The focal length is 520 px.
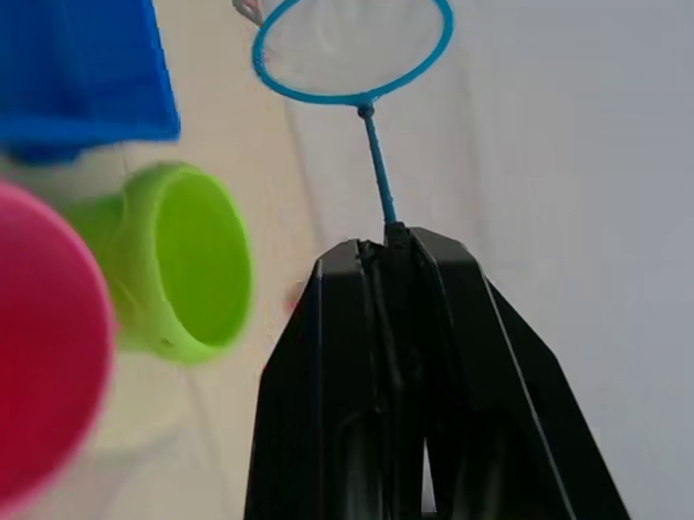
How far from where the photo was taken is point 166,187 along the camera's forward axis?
0.282 m

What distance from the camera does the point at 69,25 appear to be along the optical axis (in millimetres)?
315

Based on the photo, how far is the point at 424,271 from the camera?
0.073m

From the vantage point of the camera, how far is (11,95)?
0.900 ft

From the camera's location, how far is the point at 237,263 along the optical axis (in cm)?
33.4

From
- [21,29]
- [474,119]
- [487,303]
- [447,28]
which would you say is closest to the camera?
[487,303]

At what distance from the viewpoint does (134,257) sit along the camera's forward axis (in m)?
0.258

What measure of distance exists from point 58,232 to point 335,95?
0.379 ft

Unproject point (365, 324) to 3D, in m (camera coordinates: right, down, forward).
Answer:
(0.002, 0.008, 0.066)

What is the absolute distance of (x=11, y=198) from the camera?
17.6 cm

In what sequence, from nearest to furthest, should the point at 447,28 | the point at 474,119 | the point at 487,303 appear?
the point at 487,303, the point at 447,28, the point at 474,119

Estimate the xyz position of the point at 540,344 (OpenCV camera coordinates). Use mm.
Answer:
(24, 10, 65)

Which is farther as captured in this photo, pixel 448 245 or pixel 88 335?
pixel 88 335

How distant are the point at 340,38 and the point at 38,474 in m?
0.185

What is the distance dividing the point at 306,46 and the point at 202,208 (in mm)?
158

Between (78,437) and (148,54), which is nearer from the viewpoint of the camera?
(78,437)

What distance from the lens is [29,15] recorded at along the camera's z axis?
29.4cm

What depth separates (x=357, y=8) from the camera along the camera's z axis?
0.184 m

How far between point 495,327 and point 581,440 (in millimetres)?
16

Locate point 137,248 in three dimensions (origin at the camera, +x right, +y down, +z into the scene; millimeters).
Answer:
(-105, -6, 259)

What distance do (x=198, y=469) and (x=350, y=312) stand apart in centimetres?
36.9

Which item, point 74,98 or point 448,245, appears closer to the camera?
point 448,245
